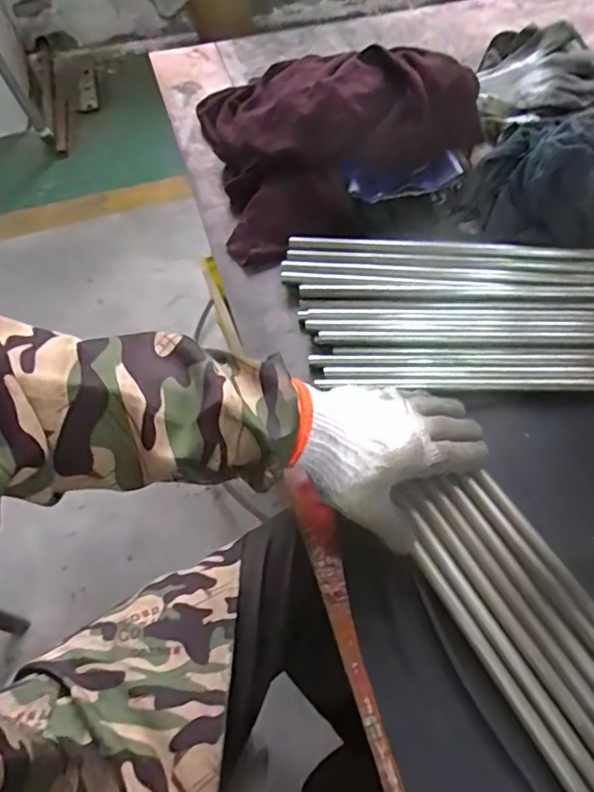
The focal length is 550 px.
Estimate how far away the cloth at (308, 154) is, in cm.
67.0
